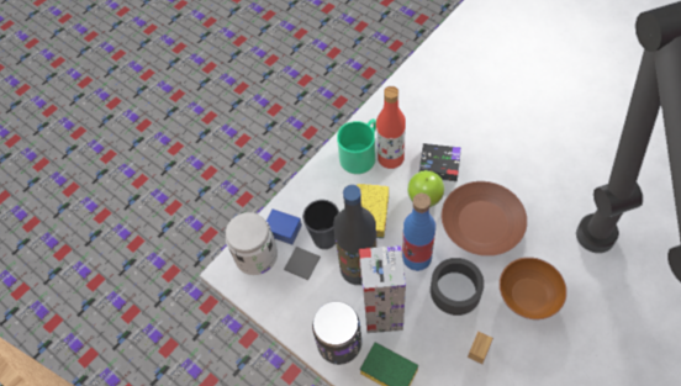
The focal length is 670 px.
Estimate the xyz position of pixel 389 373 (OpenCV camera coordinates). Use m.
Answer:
(0.087, 0.320, 1.213)

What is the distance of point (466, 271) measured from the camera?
1.311 m

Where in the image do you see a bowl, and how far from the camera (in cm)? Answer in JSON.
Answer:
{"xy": [533, 287], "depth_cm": 130.5}

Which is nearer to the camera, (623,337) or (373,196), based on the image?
(623,337)

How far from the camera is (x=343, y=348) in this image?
117.5 cm

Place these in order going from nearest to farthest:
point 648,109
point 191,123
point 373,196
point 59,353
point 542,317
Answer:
point 648,109 → point 542,317 → point 373,196 → point 59,353 → point 191,123

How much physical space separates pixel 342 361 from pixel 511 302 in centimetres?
33.9

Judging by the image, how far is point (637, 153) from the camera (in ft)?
3.599

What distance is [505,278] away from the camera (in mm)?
1298

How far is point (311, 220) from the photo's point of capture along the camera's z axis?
1.352 m

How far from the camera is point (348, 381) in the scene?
4.074 feet

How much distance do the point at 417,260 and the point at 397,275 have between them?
0.208 m

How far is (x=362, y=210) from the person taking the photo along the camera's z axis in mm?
1135

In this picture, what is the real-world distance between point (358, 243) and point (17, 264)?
177.1cm

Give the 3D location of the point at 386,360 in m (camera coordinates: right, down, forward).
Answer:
(0.083, 0.301, 1.224)

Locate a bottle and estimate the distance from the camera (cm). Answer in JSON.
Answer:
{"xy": [391, 131], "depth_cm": 134.3}

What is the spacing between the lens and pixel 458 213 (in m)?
1.393

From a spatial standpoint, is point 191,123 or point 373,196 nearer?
point 373,196

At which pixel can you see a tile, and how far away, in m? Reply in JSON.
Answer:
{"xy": [301, 263], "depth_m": 1.358}

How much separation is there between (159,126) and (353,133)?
1492 mm
